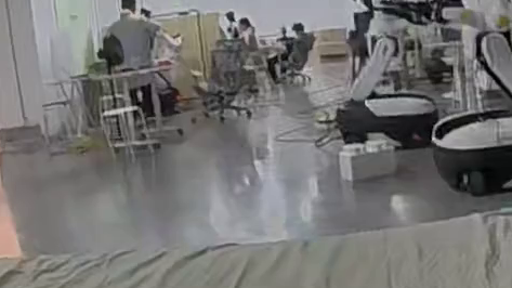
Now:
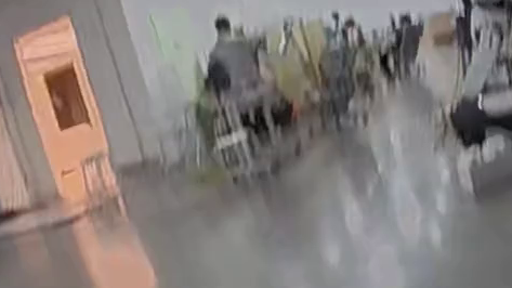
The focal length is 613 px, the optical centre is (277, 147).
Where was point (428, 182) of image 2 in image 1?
[305, 173]
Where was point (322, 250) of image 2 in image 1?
[200, 221]
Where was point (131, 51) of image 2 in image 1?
[28, 16]
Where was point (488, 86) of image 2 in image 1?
[376, 92]
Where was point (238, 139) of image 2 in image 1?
[125, 112]
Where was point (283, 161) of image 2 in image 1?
[165, 141]
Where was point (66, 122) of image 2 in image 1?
out of view
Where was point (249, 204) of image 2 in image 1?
[124, 177]
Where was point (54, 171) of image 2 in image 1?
out of view
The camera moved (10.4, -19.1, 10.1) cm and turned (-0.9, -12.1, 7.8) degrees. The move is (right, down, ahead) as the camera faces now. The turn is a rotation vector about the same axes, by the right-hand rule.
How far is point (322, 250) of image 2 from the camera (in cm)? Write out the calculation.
Same point in image 1: (200, 221)
Lens distortion: small
With the camera's turn undone = (200, 221) rotated by (0.9, 12.1, -7.8) degrees = (340, 212)
Shift in y = 212 − 250 = -38 px
Pixels from centre = 212 − 147 = 65 px
Depth = (focal length × move down − pixels from centre × move ahead) / shift = (613 × (-19.1) − 65 × 10.1) / (-38) = (-11708.3 − 656.5) / (-38) = -12364.8 / (-38) = 325.4 cm
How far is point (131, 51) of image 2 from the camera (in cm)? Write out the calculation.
Same point in image 1: (28, 16)
Lens distortion: too large to triangulate
Depth ≈ 743.0 cm
